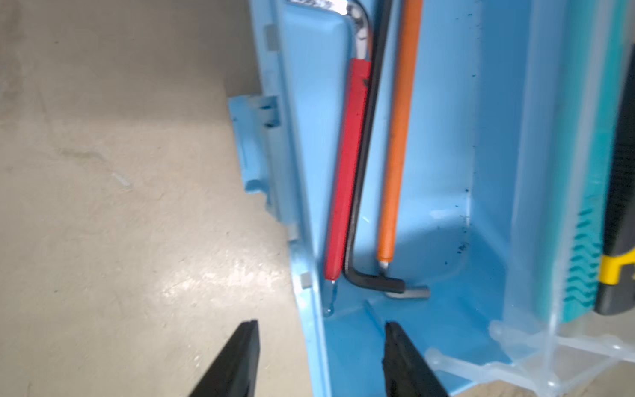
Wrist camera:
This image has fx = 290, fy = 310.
(1) how far past the point at 92,266 is the point at 420,142, depth-wise
In cm, please. No need to be exact.
Solution: Something like 3cm.
(2) What's the distance from my viewpoint to the point at 176,187 in cm? No need to be exact.
Solution: 16cm from the camera.
(3) Say which is nearer to the lens: the point at 470,167 or the point at 580,267.
Solution: Closer: the point at 580,267
(4) Tell me the distance from the viewpoint to the point at 209,252. In cm, please. No need to be exact.
Solution: Its depth is about 17cm.
(5) Estimate the distance from the camera to the point at 411,336. In cm, please. No need to be exact.
Solution: It's 19cm away.
(6) What is the Euclidean distance between the point at 580,267 and the point at 176,187 in cm? No need to be exact.
Solution: Close to 20cm.
(7) Using depth, how far is the point at 470,167 from the point at 209,252 in cm? No need to be exact.
Solution: It's about 18cm.
